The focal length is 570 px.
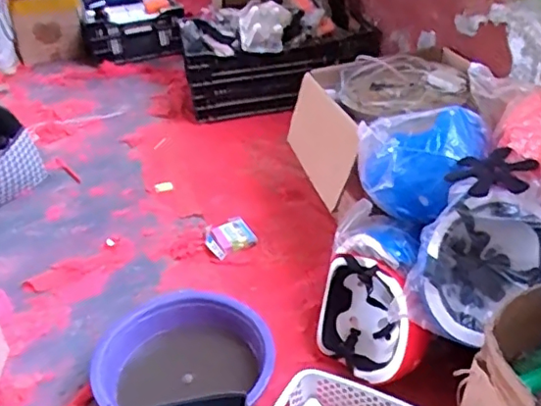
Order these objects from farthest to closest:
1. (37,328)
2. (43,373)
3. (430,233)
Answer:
(37,328) > (43,373) > (430,233)

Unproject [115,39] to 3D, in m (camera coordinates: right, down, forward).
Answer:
(-0.615, -0.646, 2.254)

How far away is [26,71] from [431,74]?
1.826 m

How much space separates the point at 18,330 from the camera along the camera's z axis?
1174 millimetres

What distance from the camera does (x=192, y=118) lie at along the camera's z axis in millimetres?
1893

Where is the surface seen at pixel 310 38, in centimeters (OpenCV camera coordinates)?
(12.5, -51.6, 179.1)

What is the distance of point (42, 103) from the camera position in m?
2.289

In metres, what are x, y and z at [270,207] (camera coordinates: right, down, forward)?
(0.001, 0.011, 1.472)

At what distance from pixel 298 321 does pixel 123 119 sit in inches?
41.87

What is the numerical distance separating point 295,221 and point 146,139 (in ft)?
2.128

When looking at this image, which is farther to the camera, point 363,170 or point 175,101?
point 175,101

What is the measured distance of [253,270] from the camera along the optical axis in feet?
4.189

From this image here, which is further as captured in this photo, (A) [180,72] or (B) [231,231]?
(A) [180,72]

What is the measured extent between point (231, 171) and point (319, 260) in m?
0.463

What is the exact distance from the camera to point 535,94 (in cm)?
89.1

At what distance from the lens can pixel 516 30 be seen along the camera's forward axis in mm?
1159

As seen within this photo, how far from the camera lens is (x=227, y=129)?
1.788 m

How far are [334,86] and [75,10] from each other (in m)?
1.440

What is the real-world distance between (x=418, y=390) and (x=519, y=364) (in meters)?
0.209

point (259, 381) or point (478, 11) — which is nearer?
point (259, 381)

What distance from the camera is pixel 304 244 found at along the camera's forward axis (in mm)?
1322

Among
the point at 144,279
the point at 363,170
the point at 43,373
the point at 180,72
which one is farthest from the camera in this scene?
the point at 180,72

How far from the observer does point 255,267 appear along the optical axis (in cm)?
128.7
